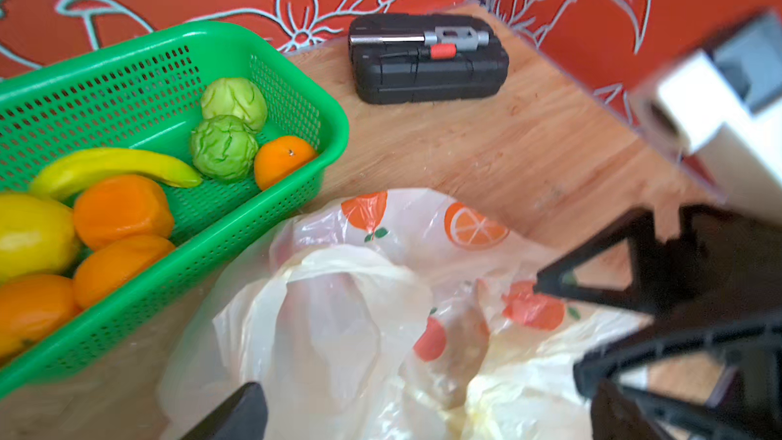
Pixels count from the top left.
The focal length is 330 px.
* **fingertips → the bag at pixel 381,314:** 15.6 cm.
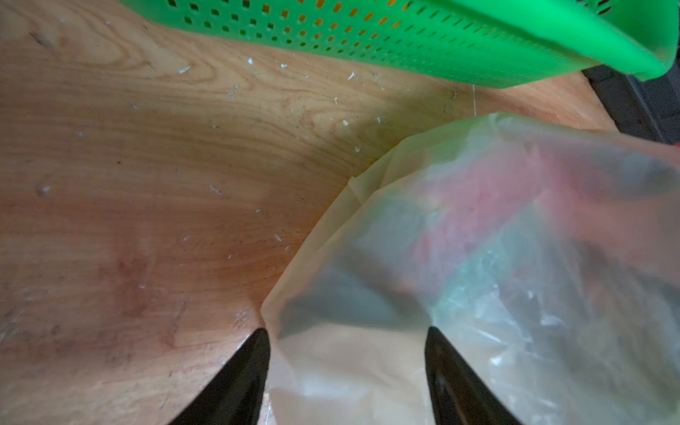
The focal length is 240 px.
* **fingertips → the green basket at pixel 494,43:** 15.6 cm.
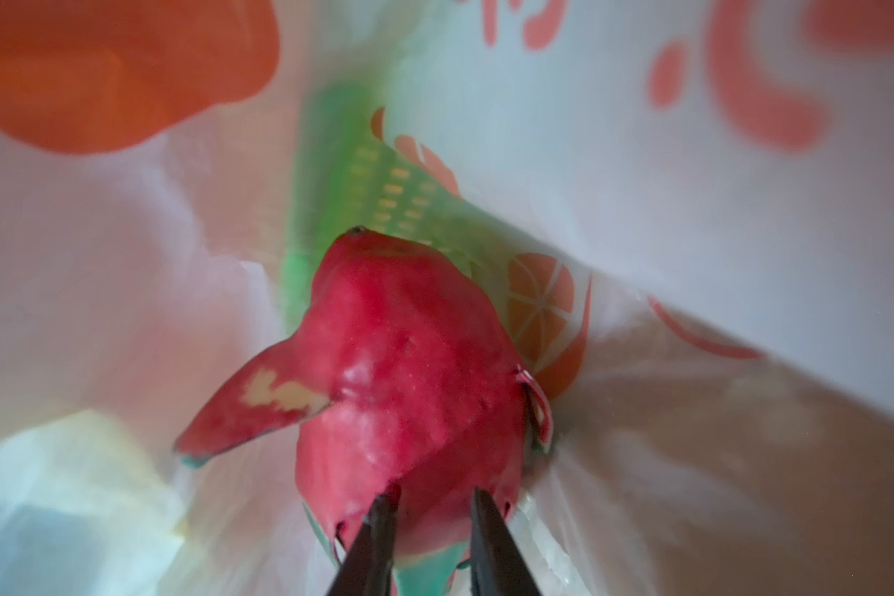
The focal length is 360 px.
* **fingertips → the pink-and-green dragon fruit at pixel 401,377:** 3.4 cm.
